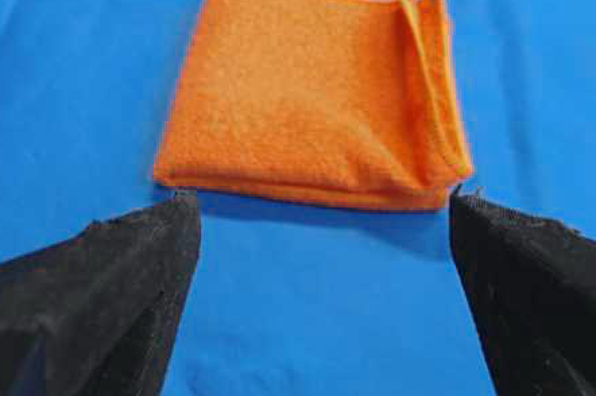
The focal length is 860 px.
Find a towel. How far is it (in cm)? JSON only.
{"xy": [318, 94], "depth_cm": 43.2}
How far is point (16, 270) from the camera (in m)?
0.110
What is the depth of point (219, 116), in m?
0.412
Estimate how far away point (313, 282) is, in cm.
37.6
